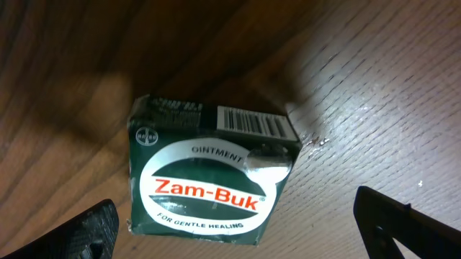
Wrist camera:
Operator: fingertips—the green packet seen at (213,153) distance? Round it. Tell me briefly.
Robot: Estimated at 3cm.
